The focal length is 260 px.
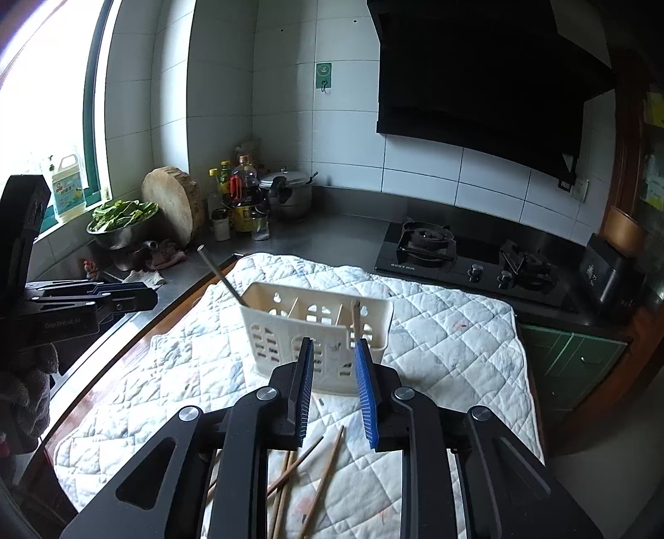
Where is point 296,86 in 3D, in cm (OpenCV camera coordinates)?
(-15.2, -88.3, 89.5)

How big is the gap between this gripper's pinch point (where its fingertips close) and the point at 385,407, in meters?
0.056

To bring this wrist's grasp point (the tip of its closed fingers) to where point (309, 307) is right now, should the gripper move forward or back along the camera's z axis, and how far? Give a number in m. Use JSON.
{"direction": "forward", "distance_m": 0.232}

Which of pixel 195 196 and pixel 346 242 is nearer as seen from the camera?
pixel 195 196

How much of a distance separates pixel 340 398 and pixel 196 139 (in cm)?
98.3

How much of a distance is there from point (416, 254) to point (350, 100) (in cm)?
70.6

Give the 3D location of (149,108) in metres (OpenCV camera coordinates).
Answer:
(-0.772, -0.740, 0.685)

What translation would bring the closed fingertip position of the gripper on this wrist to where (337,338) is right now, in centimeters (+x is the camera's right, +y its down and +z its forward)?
(0.7, 2.8, 16.2)

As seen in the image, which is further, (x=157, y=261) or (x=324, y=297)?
(x=157, y=261)

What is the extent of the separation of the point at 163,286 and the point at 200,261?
15.8 cm

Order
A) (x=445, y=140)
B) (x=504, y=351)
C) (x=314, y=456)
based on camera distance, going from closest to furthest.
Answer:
(x=314, y=456)
(x=504, y=351)
(x=445, y=140)

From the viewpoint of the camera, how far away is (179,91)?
0.621 meters

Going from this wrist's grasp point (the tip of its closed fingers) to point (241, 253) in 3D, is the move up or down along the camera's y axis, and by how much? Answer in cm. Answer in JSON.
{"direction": "up", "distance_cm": 12.8}

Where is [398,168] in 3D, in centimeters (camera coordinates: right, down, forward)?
(28.6, -48.3, 97.7)

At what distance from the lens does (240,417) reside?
0.216 ft

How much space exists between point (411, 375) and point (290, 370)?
350mm

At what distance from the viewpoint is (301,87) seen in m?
0.892

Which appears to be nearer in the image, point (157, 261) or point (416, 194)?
point (157, 261)

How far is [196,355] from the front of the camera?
0.403 meters

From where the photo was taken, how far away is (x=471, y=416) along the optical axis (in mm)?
63

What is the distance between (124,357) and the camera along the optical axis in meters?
0.380

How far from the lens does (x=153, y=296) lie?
0.175 m

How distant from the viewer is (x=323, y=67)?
817 millimetres

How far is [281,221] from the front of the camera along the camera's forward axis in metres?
1.021

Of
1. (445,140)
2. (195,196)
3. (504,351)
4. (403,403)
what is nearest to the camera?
(403,403)

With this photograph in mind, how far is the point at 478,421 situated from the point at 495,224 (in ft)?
3.707

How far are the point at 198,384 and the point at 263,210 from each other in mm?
627
